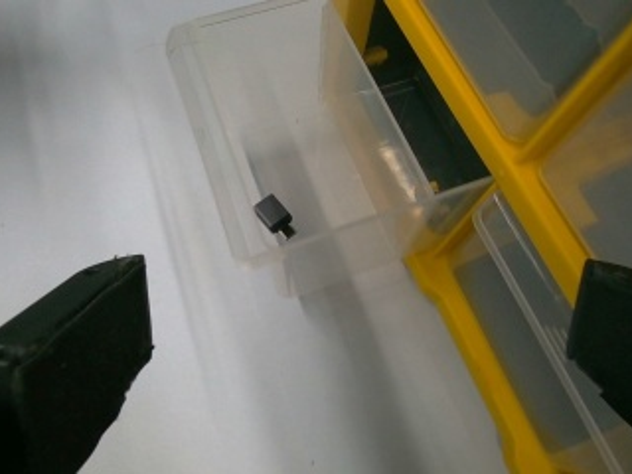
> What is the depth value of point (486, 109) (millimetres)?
That's 158 mm.
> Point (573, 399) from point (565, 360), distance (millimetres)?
My estimate is 14 mm.
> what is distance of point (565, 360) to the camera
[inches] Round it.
I'd estimate 6 in.
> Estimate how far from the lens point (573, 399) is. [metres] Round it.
It's roughly 0.15 m from the lens.
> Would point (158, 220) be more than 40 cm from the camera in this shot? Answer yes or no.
no
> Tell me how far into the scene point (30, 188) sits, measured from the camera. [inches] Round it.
Roughly 11 in from the viewpoint.
